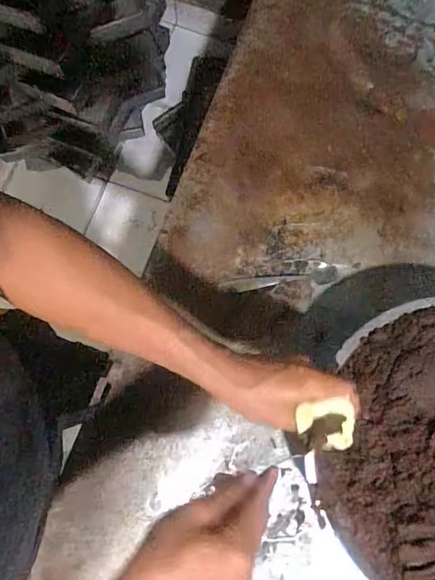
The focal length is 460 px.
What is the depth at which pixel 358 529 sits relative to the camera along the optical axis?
50.5cm

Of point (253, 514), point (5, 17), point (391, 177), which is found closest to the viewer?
point (253, 514)

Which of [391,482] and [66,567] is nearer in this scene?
[391,482]

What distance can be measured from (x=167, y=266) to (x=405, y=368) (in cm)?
33.8

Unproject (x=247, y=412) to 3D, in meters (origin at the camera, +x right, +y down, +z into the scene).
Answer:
(0.030, 0.117, 0.450)

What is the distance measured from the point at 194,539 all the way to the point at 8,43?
105.6 cm

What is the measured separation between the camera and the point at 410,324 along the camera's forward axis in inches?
20.58

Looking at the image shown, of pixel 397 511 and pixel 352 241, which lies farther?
pixel 352 241

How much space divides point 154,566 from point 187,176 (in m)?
0.51

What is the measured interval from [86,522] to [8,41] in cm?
95.9

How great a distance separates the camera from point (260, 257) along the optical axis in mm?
672

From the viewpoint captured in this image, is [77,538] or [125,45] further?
[125,45]

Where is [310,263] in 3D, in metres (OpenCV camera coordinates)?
(0.138, -0.040, 0.667)

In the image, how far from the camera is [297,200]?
68.6 cm

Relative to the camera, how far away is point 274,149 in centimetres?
70.1

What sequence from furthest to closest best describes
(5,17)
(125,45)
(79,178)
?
(79,178) > (125,45) > (5,17)

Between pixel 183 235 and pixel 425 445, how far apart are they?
406mm

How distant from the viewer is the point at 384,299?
2.118ft

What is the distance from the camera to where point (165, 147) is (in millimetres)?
1484

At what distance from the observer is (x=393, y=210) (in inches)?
26.81

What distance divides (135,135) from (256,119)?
864 millimetres

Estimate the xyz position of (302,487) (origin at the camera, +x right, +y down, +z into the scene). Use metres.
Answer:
(0.116, 0.263, 0.624)

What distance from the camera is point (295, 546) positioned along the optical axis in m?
0.62
